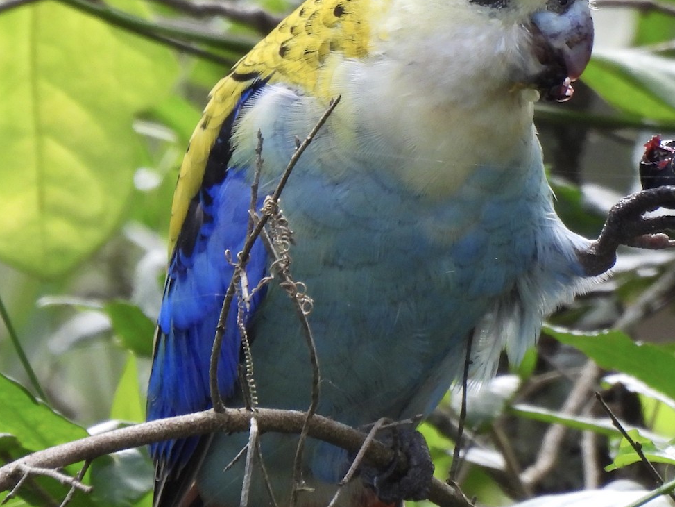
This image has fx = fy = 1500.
For a two-finger grasp, how wide is the thin twig at pixel (245,258)? Report lengths in metres. about 0.002m
Need the thin twig at pixel (245,258)'s length. Report lengths in metres. about 0.058m
For the parrot at pixel (370,237) and the thin twig at pixel (245,258), which is farther from the camera? the parrot
